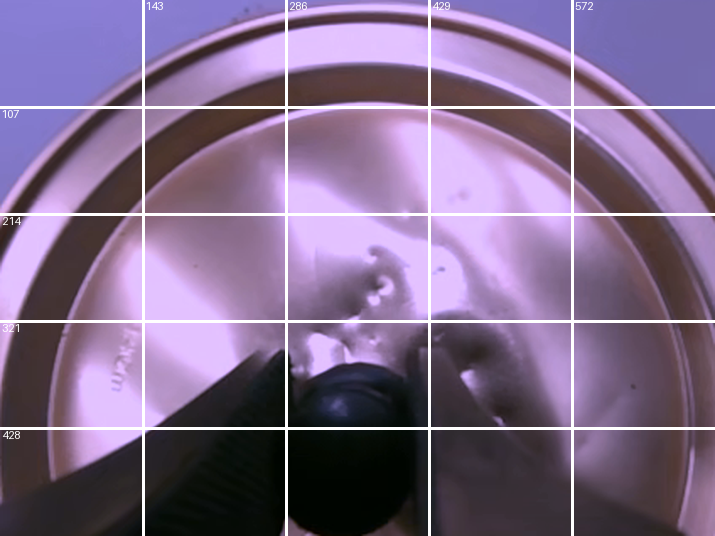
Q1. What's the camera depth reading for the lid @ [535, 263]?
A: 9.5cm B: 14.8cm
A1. B

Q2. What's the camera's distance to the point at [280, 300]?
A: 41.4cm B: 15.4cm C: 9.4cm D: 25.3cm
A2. B

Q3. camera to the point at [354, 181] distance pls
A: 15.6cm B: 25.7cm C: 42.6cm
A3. A

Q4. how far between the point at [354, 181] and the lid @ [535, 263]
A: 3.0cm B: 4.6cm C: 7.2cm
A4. B

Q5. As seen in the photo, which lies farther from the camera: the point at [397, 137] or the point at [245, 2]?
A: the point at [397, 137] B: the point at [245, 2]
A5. B

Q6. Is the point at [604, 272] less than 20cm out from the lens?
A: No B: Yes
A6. B

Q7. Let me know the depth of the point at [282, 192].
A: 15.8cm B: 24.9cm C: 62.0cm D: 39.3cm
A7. A

